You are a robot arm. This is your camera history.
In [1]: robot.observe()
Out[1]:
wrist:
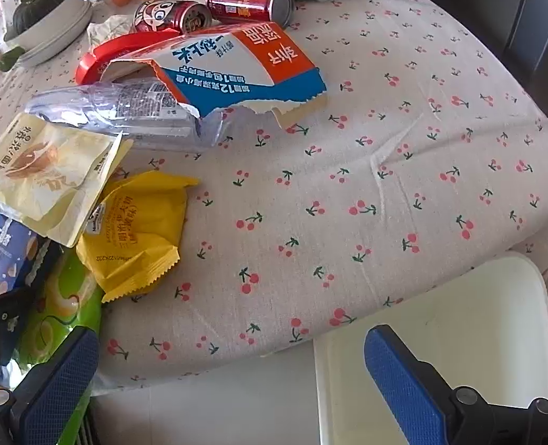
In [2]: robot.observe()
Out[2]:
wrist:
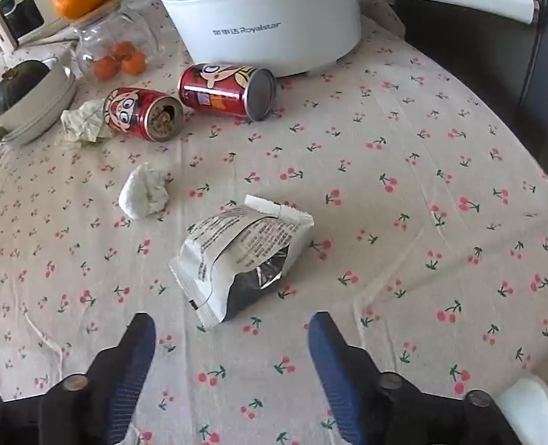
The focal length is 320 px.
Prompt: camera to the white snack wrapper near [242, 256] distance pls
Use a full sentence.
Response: The photo places the white snack wrapper near [242, 256] at a depth of 7.6 in.

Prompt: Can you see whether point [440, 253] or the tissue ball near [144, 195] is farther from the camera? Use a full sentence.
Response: Measured from the camera, the farther of point [440, 253] and the tissue ball near [144, 195] is the tissue ball near [144, 195].

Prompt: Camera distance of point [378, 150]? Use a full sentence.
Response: From where the picture was taken, point [378, 150] is about 9.9 in away.

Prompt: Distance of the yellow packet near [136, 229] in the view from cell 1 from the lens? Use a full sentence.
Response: The camera is separated from the yellow packet near [136, 229] in the view from cell 1 by 8.1 in.

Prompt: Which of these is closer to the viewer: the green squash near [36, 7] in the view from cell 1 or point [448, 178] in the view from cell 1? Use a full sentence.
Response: Out of the green squash near [36, 7] in the view from cell 1 and point [448, 178] in the view from cell 1, closest to the camera is point [448, 178] in the view from cell 1.

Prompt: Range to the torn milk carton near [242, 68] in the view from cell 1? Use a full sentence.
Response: Relative to the camera, the torn milk carton near [242, 68] in the view from cell 1 sits at a depth of 8.1 in.

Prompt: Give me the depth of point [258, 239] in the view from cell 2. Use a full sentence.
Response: Seen from the camera, point [258, 239] in the view from cell 2 lies at a depth of 7.8 in.

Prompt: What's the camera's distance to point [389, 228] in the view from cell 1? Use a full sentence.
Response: Measured from the camera, point [389, 228] in the view from cell 1 is 8.0 in away.

